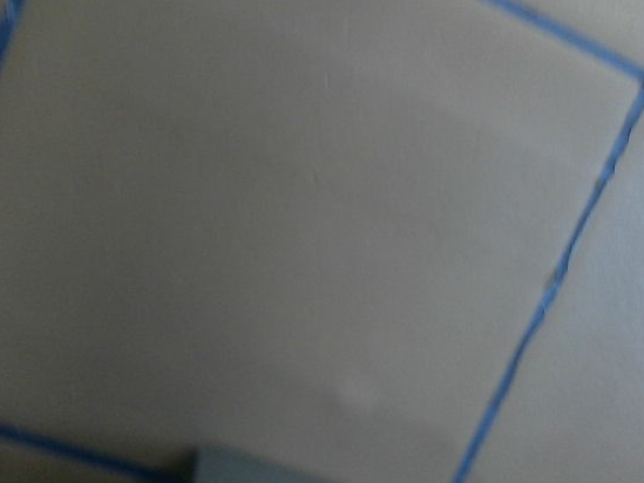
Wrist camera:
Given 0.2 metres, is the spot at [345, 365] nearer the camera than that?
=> No.
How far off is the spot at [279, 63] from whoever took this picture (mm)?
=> 354 millimetres from the camera.
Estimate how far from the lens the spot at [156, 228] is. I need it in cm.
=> I'd estimate 35.8 centimetres.
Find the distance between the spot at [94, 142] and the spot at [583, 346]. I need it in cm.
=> They're about 37.8 centimetres apart.
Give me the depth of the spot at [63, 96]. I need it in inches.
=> Depth: 13.3 inches.
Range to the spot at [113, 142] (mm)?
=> 346 millimetres from the camera.
